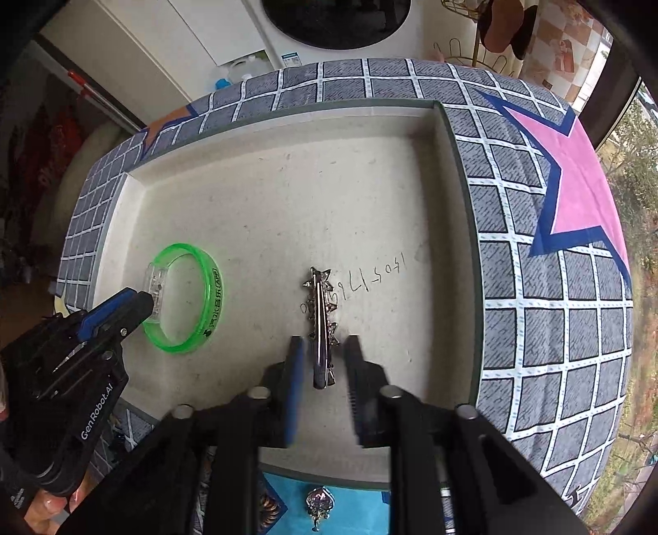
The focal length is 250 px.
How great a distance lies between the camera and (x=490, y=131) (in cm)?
13.9

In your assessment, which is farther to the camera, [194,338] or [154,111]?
[154,111]

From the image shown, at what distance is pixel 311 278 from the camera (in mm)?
142

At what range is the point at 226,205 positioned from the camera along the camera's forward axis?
0.176m

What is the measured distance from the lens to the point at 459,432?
0.051 meters

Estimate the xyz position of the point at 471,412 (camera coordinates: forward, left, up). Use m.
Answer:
(0.057, -0.043, -0.038)

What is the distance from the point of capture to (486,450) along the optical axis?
44mm

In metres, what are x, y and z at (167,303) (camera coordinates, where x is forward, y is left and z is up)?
(0.171, 0.121, -0.018)

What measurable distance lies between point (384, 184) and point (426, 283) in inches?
2.65

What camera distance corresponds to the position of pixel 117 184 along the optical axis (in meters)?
0.252

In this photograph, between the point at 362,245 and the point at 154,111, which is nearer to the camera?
the point at 362,245

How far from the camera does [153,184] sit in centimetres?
21.2

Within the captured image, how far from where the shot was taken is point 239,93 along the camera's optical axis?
210 millimetres

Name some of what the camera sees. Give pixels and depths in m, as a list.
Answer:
- tray [460, 206]: 0.111 m
- clip [321, 329]: 0.133 m

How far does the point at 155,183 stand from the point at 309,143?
0.566ft

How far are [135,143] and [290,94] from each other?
26.1 centimetres

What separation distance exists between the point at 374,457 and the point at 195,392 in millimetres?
126

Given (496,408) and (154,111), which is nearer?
(496,408)
